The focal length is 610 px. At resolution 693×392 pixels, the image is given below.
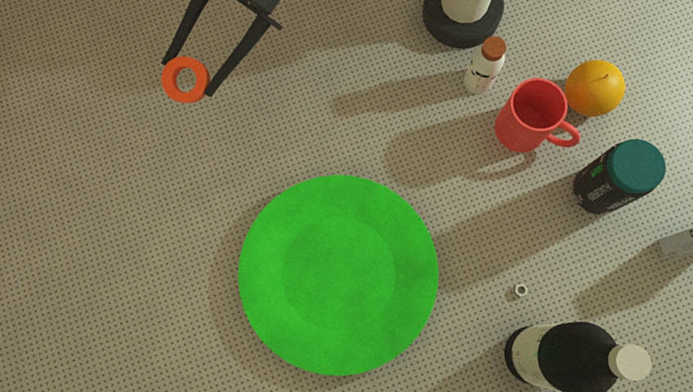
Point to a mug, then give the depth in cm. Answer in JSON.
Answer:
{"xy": [534, 112], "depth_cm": 89.3}

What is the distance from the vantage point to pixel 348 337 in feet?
2.684

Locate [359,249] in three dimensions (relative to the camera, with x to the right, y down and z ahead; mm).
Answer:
(19, 74, 848)

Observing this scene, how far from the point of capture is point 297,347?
31.82 inches

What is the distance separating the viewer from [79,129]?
897 millimetres

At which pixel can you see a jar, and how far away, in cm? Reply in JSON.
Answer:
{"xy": [619, 176], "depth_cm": 73.7}

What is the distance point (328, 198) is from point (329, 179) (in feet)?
0.090

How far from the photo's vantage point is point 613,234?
85.4cm

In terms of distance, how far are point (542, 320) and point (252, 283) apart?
0.395 metres

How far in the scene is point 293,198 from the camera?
85.3cm

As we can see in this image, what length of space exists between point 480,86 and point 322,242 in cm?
31.7

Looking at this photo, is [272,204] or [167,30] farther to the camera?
[167,30]

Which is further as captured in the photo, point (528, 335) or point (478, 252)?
point (478, 252)

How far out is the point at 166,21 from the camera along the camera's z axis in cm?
93.6

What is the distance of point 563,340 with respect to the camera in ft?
2.053

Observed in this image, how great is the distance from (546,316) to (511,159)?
8.81 inches

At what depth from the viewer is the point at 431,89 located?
907 millimetres

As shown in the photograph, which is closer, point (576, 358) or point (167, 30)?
point (576, 358)

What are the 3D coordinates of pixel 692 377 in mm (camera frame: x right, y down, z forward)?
(457, 240, 809)

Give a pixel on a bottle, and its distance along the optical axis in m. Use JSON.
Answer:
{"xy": [573, 358], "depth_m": 0.604}
